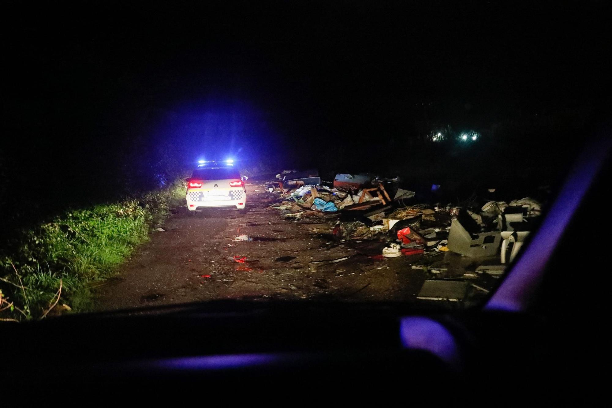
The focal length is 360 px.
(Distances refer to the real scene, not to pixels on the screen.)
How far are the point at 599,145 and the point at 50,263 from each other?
7.36 m

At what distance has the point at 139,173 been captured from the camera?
13078 mm

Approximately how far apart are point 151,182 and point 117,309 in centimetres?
926

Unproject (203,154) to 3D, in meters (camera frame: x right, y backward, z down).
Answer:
(-7.91, -28.09, -3.84)

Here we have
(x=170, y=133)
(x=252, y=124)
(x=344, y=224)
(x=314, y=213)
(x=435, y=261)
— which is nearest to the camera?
(x=435, y=261)

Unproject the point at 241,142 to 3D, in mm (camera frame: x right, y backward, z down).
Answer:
(-6536, -37188, -6302)

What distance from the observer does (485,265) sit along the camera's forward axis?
6078 millimetres

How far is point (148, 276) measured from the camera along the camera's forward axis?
6656mm

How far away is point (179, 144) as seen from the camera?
2036cm

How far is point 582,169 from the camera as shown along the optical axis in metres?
1.62

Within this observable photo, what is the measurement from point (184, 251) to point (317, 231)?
349cm

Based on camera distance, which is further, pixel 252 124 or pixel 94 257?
pixel 252 124

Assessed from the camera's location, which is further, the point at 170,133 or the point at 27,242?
the point at 170,133

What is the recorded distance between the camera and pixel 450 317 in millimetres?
1957

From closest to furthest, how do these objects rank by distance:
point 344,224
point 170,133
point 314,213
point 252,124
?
point 344,224
point 314,213
point 170,133
point 252,124

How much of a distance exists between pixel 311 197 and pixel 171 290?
26.2 ft

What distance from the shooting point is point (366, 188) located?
522 inches

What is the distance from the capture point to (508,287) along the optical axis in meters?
1.88

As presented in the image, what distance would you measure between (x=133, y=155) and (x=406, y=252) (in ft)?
33.7

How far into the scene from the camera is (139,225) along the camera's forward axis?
9375mm

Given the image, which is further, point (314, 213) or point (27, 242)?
point (314, 213)

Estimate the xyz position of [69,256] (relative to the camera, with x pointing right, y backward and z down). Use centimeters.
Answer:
(-428, -659, 94)

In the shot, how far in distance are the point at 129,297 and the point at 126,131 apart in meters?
8.78
